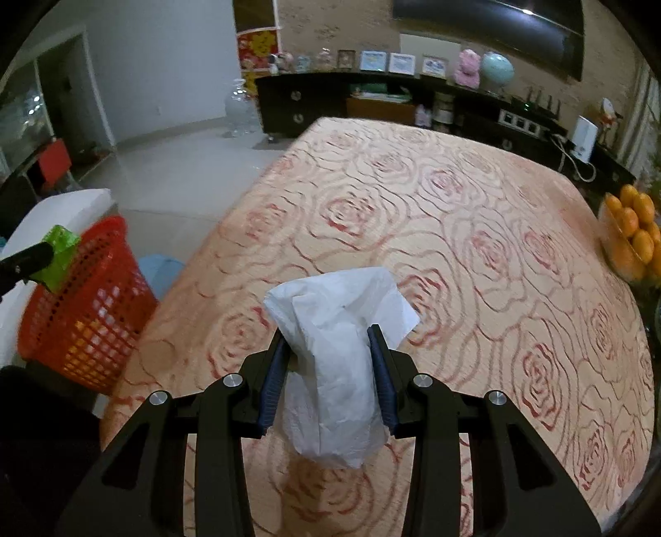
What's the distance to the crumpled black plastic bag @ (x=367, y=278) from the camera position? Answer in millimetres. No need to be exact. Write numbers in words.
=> crumpled black plastic bag not found
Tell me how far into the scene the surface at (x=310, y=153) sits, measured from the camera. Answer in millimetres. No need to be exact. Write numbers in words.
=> four hundred millimetres
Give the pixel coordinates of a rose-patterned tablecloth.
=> (x=474, y=247)
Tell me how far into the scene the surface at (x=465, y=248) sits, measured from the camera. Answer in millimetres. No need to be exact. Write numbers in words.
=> two hundred forty-nine millimetres
